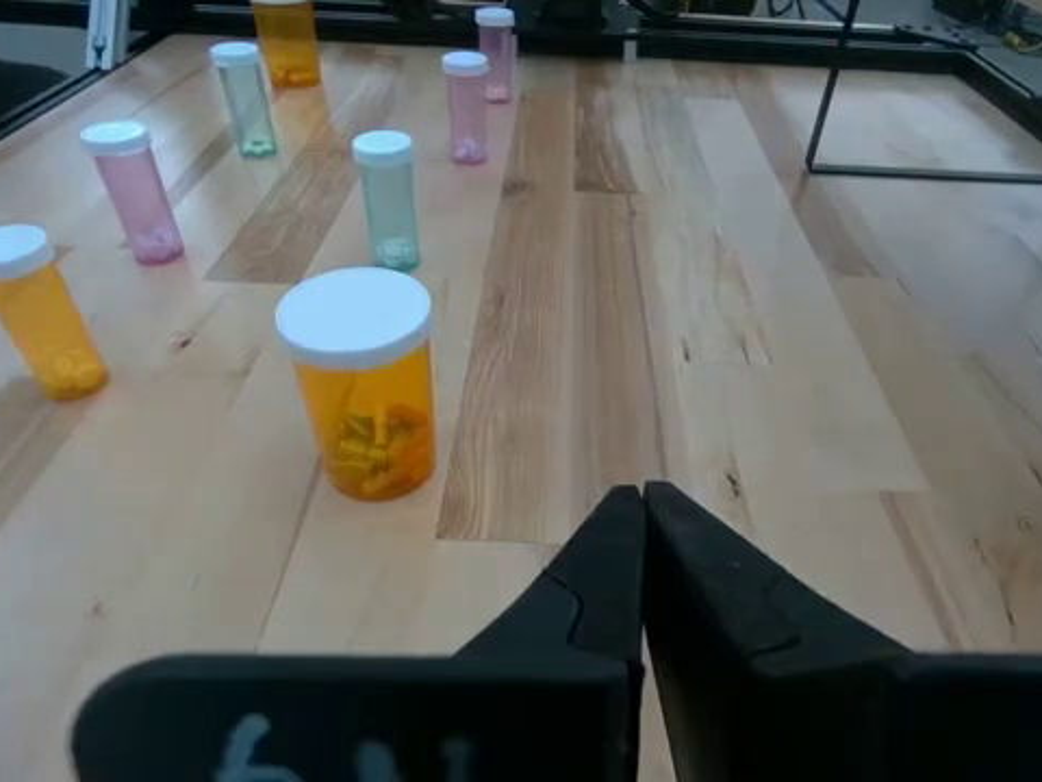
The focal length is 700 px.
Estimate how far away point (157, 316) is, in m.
0.310
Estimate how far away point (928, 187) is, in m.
0.462
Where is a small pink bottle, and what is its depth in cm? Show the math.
Location: (116, 140)
Edges: (112, 201), (159, 180)
Apparent size = √((159 − 112)² + (201 − 180)²) = 51 px
True size ≈ 2.4 cm
Depth = focal length × true size ÷ apparent size = 700 × 2.4 ÷ 51 = 32.9 cm
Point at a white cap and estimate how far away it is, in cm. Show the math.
Location: (357, 311)
Edges: (276, 319), (430, 319)
Apparent size = 430 − 276 = 154 px
True size ≈ 4.4 cm
Depth = focal length × true size ÷ apparent size = 700 × 4.4 ÷ 154 = 20.0 cm
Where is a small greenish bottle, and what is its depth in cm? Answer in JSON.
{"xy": [235, 57], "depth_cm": 40.0}
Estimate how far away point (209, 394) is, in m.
0.274
